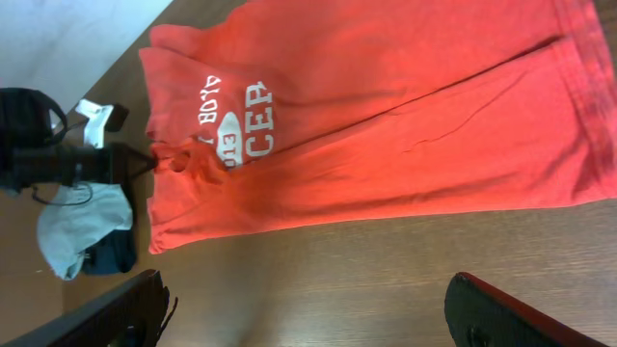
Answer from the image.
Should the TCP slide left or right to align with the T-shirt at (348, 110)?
That's right.
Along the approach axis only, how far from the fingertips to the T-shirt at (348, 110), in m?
The T-shirt at (348, 110) is 0.310 m ahead.
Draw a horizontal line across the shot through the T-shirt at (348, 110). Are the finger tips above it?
No.
